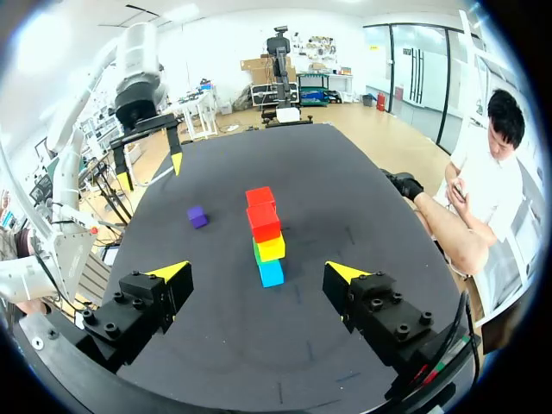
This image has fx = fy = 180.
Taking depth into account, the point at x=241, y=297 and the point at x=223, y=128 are 321.2 centimetres apart.
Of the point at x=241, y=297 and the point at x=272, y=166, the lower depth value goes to the point at x=241, y=297.
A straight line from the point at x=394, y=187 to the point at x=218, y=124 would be 341.0 centimetres long.
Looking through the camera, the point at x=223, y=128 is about 302.7 centimetres away.
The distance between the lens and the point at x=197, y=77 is 318.5 centimetres.
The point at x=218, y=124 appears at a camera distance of 322.5 centimetres.
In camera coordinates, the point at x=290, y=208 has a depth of 36.2 centimetres.
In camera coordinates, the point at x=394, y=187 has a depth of 37.0 centimetres.
